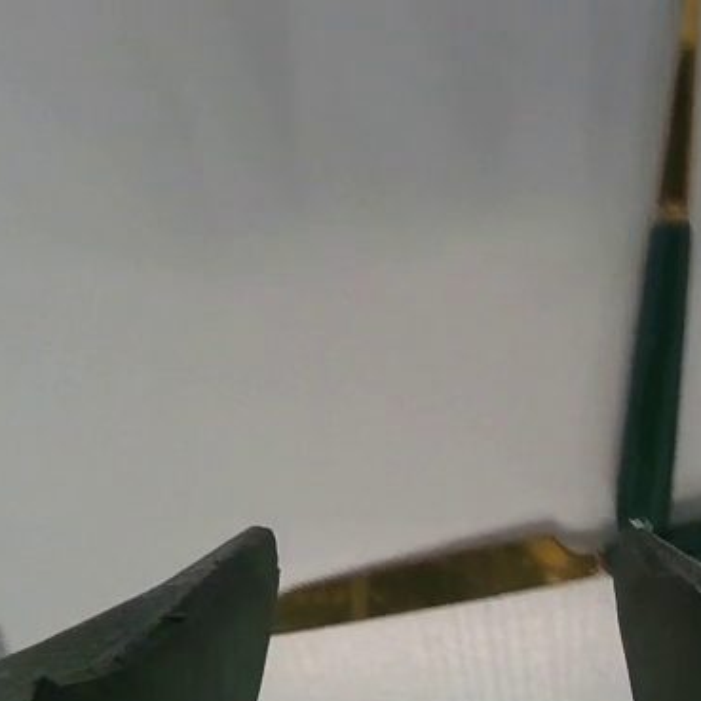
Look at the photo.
Prompt: left or right for the dark green handle at pixel [650, 418]
Response: right

Prompt: How much farther forward along the approach axis is the dark green handle at pixel [650, 418] than the fingertips?
Response: roughly 48 mm

